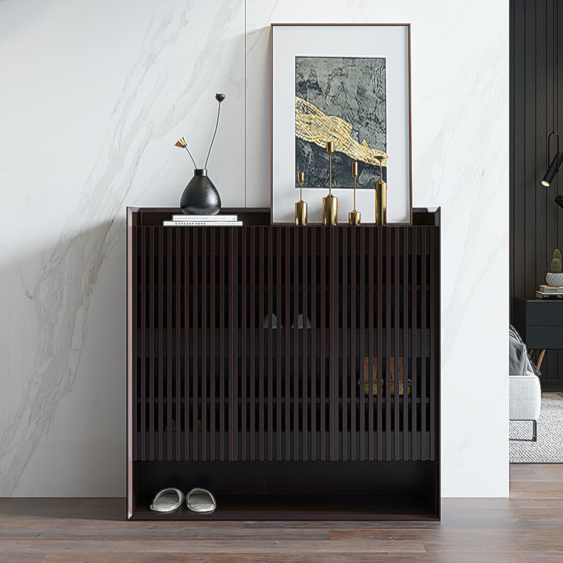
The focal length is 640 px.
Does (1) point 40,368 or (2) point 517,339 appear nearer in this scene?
(1) point 40,368

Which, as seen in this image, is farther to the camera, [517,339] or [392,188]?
[517,339]

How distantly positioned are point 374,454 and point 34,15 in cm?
229

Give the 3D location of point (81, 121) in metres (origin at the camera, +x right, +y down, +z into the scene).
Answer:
(-0.85, -0.68, 2.72)

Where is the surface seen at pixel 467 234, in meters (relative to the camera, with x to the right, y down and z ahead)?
(0.80, -0.20, 2.75)

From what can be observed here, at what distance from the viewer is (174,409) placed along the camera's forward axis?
2.53 metres

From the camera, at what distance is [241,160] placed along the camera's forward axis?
274 centimetres

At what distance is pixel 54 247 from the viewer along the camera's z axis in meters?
2.75

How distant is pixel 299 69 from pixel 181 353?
128 cm

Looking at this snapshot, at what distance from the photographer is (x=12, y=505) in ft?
8.80

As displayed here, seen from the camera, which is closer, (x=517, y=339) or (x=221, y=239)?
(x=221, y=239)

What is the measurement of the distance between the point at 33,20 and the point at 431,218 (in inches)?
73.6

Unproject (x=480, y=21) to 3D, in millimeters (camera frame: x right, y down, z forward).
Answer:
(843, -1103, 2721)

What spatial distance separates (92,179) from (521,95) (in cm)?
410

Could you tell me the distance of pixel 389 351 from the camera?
2482 millimetres

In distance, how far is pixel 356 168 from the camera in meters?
2.65

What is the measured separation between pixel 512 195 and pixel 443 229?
3.05m

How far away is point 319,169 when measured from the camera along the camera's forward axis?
2.71m

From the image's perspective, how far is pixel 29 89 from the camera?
2.72 metres

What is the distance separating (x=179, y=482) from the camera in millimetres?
2707

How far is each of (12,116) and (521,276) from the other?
4293 mm
